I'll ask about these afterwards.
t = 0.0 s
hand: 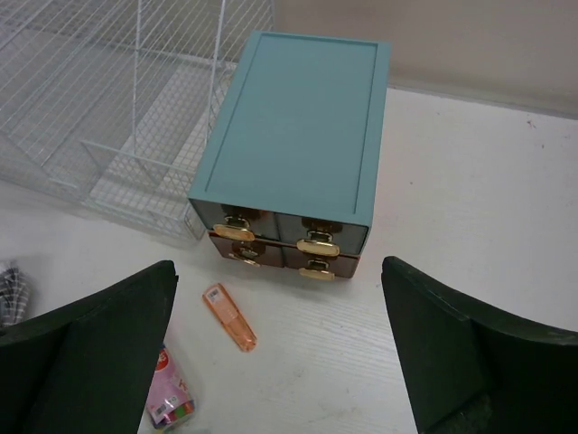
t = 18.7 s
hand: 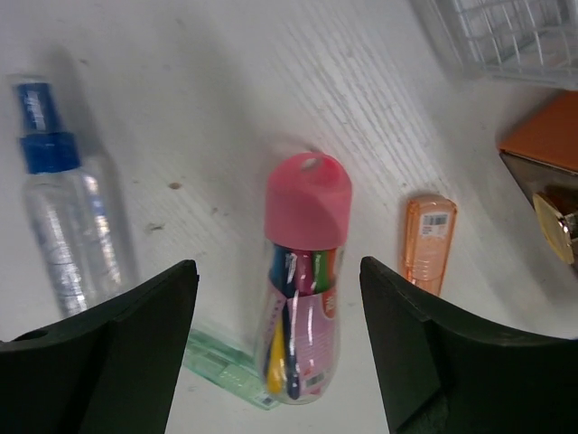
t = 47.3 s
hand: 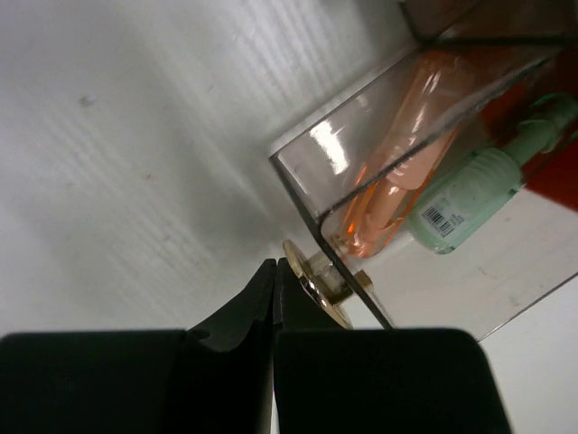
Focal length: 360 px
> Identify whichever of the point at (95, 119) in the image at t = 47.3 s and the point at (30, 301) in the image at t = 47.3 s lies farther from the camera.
point at (30, 301) in the image at t = 47.3 s
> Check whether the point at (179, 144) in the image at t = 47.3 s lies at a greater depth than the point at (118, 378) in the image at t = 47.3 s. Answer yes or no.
Yes.
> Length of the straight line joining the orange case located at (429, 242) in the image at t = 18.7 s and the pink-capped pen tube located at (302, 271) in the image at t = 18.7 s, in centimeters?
8.0
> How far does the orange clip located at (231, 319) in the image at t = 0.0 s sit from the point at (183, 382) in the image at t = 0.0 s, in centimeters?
8.0
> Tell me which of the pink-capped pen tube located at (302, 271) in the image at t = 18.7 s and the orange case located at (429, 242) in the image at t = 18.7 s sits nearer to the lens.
pink-capped pen tube
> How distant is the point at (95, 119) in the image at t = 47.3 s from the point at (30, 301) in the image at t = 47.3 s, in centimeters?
8.5
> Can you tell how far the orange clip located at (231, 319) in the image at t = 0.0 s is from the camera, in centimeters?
39.8
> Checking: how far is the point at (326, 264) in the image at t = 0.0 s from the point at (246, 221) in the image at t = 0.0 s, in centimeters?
10.5
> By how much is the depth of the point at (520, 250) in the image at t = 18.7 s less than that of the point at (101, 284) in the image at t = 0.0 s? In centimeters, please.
21.1
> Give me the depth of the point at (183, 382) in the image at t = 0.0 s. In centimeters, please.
34.9
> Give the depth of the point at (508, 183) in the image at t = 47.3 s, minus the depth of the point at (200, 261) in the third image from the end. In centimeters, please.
-30.3
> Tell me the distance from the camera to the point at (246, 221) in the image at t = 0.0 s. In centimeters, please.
33.4
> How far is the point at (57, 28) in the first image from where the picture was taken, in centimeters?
64.0
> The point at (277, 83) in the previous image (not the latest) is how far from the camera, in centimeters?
17.6
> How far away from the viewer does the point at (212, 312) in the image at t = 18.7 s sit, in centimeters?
22.2
